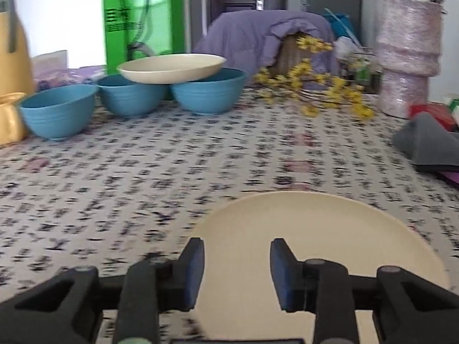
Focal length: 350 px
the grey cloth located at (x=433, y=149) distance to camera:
395 millimetres
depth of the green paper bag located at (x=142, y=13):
653 millimetres
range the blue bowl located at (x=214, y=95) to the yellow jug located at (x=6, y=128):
381 millimetres
